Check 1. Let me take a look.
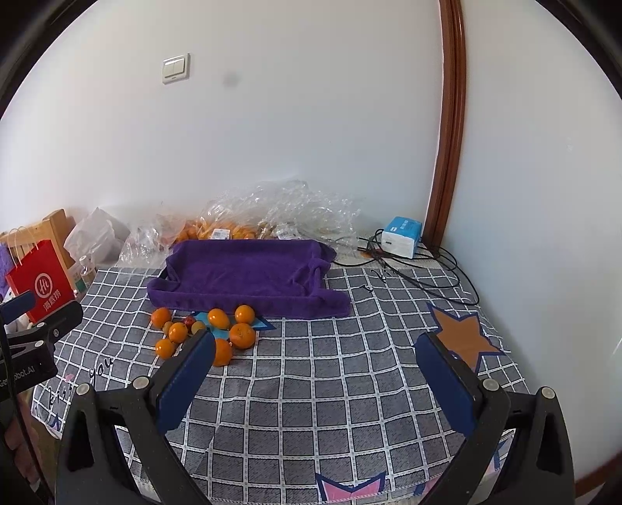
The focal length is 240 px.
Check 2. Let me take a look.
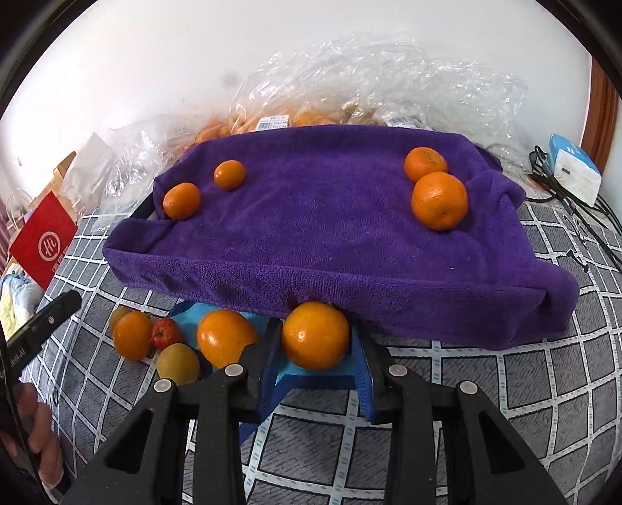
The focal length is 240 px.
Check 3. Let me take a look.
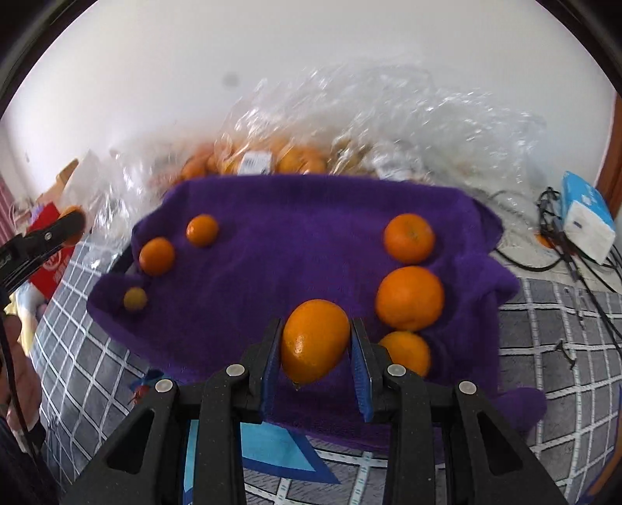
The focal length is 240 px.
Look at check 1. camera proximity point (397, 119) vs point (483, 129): point (483, 129)
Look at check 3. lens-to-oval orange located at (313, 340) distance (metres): 0.097
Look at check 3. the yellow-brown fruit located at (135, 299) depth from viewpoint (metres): 0.169
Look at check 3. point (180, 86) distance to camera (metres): 0.305
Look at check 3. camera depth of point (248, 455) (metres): 0.109
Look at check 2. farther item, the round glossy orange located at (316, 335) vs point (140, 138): point (140, 138)
